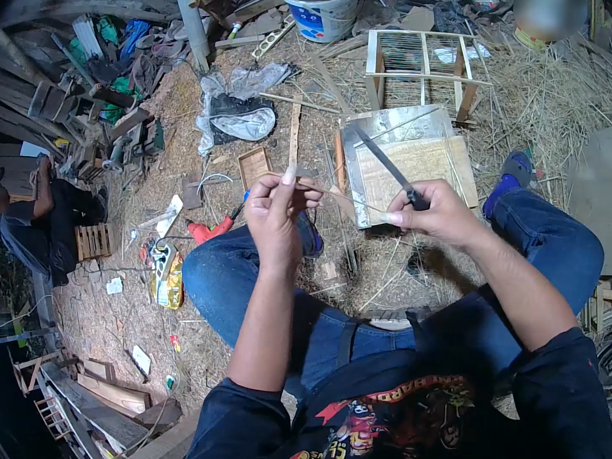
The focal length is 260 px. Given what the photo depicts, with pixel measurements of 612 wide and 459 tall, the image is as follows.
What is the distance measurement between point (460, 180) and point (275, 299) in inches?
20.57

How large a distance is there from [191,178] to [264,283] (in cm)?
91.3

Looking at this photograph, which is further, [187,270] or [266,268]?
[187,270]

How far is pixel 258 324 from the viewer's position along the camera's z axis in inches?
13.33

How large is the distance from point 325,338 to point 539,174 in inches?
35.11

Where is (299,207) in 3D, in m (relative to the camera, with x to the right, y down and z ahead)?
(-0.009, -0.032, 0.380)

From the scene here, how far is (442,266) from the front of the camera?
28.71 inches

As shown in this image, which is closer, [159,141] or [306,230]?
[306,230]

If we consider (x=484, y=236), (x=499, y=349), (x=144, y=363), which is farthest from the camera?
(x=144, y=363)

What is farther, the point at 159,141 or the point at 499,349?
the point at 159,141

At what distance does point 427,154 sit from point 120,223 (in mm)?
1602

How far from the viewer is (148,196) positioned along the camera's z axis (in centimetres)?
118.8

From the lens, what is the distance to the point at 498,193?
0.659m

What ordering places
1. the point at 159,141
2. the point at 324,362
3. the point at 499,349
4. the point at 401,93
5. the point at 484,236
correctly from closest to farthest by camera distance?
the point at 484,236
the point at 499,349
the point at 324,362
the point at 401,93
the point at 159,141

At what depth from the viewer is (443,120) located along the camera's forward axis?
608mm

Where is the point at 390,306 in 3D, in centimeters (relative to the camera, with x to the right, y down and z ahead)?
(26.9, 24.6, 78.6)

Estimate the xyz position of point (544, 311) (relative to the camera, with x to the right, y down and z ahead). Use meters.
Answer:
(0.302, 0.103, 0.220)

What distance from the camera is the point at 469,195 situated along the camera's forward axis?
55.5 centimetres

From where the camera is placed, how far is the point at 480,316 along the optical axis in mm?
374

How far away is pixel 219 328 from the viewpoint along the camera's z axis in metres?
0.444

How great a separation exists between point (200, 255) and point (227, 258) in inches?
2.15

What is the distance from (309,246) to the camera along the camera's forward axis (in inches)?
32.17

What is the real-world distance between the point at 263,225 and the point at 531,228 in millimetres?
532
